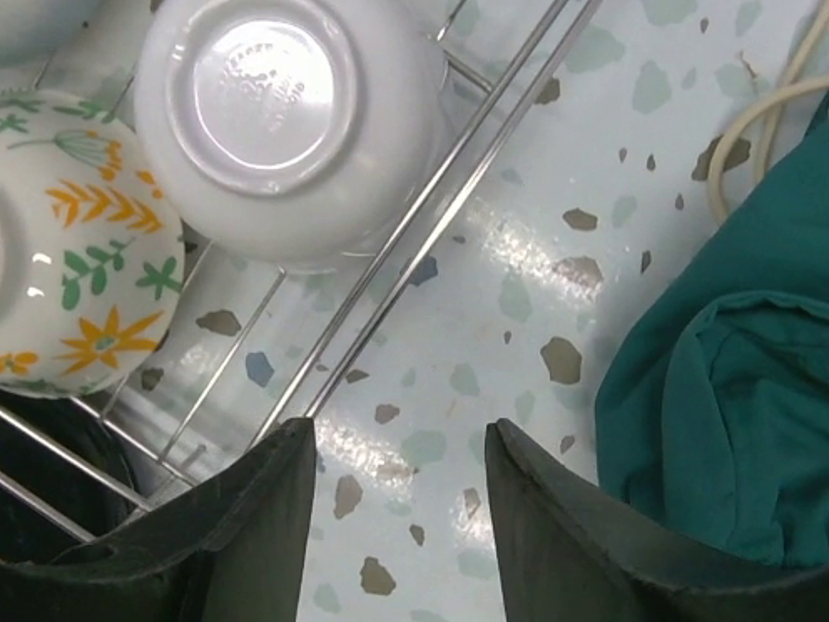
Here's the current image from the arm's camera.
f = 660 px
If you ran np.fliplr on the photo, which side would the white bowl located at [286, 101] appear on, right or left?
[1] right
[2] left
[1]

Should the camera pan left to bring the white bowl located at [286, 101] to the centre of the shot?
[1] no
[2] yes
[2]

